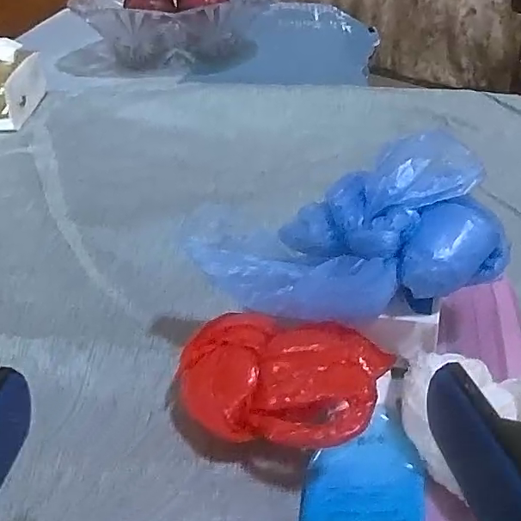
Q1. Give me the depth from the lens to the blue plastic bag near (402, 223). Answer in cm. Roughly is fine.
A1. 21 cm

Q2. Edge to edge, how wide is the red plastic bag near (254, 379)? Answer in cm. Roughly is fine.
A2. 4 cm

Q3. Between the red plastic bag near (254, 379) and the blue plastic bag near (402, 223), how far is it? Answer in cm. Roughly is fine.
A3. 9 cm

